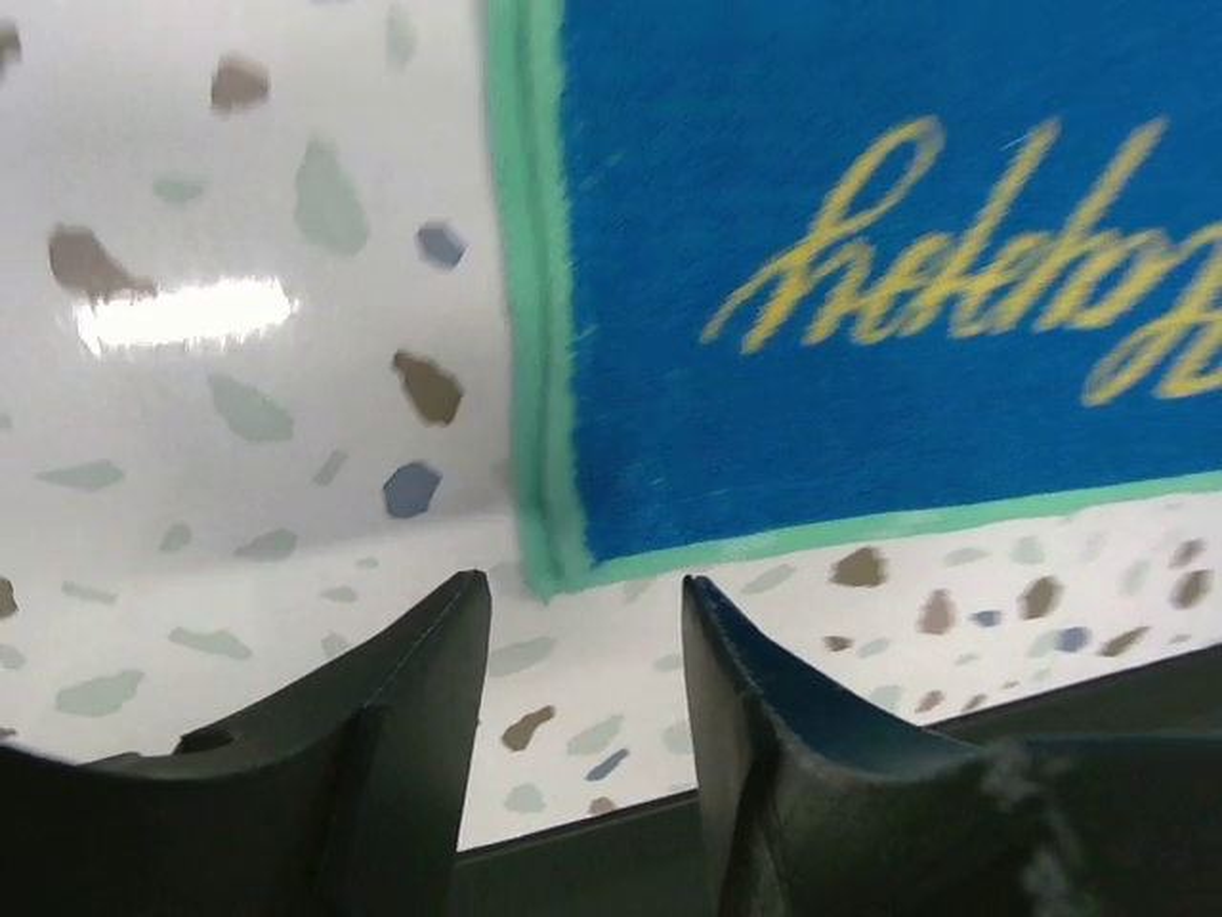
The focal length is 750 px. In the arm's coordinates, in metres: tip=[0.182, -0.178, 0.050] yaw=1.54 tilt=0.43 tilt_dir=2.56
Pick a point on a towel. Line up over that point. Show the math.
Towel: pixel (863, 268)
Going straight down, the gripper lands at: (553, 500)
Gap right in the image: about 0.072 m
Gap up in the image: about 0.052 m
Image right, in the arm's axes = (cos(yaw), sin(yaw)) = (cos(1.54), sin(1.54)) = (0.031, 1.000)
Image up, in the arm's axes = (-sin(yaw), cos(yaw)) = (-1.000, 0.031)
Move = gap right * image right + gap up * image up = 0.072 * (0.031, 1.000) + 0.052 * (-1.000, 0.031) = (-0.050, 0.074) m
Target = tip + move = (0.182, -0.178) + (-0.050, 0.074) = (0.132, -0.104) m
Length of the move = sqrt((-0.050)^2 + 0.074^2) = 0.089 m
Already lined up (within 0.02 m)? 0.089 >= 0.02, so no
